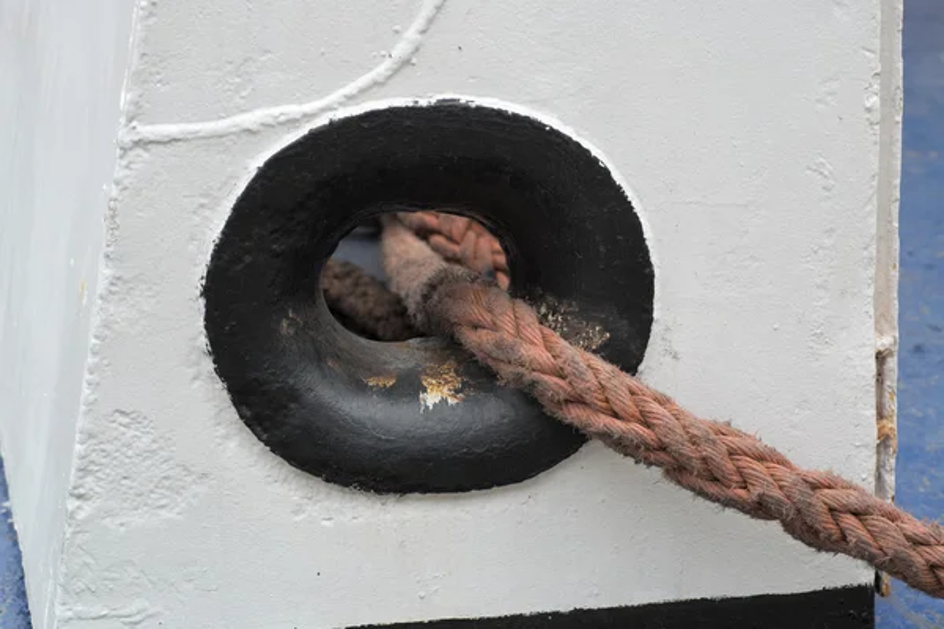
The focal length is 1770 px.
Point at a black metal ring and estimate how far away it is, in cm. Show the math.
Position in the image: (417, 378)
Edge pixels: (228, 390), (622, 192)
Size in the image = √((622 - 228)² + (390 - 192)²) = 441 px
Actual size ≈ 38.0 cm
Distance = focal length · actual size / size in the image = 1770 · 38.0 / 441 = 152.5 cm
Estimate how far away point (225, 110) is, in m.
1.44
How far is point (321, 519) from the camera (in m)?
1.55
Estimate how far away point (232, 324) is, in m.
1.48
